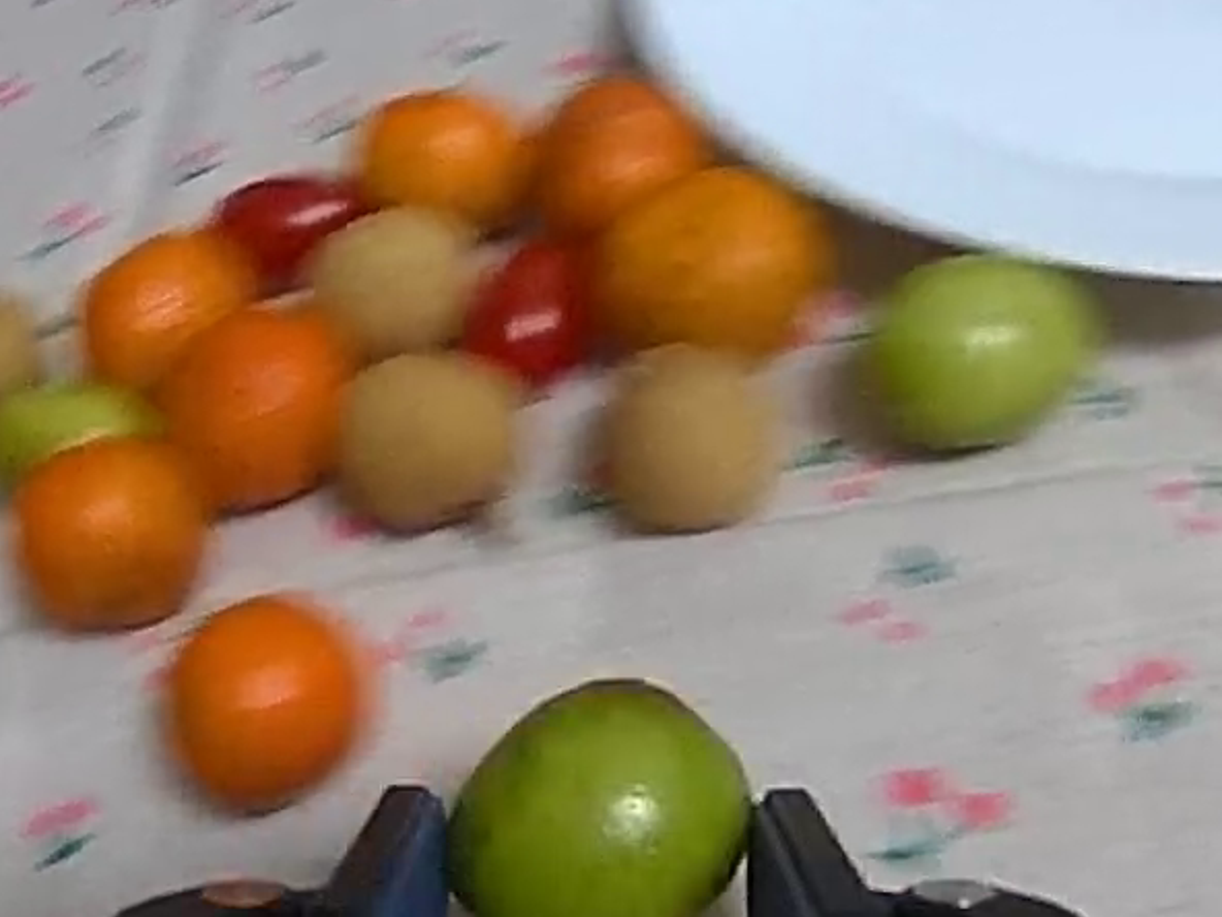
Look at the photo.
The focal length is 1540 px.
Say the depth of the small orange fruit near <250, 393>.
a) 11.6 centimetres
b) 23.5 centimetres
b
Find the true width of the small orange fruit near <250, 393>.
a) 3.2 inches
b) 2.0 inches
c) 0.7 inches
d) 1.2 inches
d
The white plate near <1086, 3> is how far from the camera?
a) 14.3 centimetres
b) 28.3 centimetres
b
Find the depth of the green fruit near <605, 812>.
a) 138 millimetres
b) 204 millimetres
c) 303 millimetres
a
